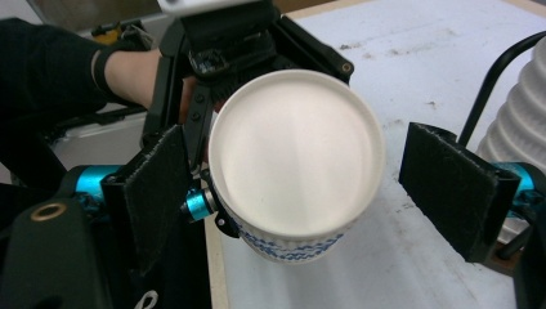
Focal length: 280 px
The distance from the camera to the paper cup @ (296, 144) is 9 centimetres.
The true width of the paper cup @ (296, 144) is 6 centimetres.
